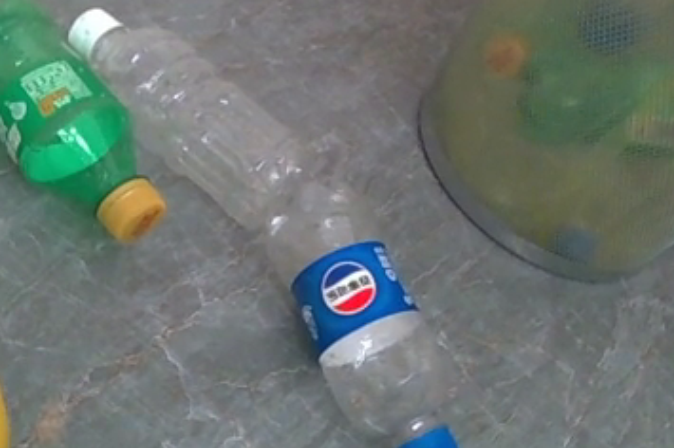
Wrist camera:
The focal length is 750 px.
to line up with the gripper, the bin at pixel (574, 128) should go in the frame to the left.
To place the white cap at pixel (92, 31) at the blue label, the robot would have to move it horizontally to the right in the image.
Vertical direction in the photo, the bin at pixel (574, 128) to the white cap at pixel (92, 31): up.
The vertical direction in the picture that takes the white cap at pixel (92, 31) to the blue label is down.
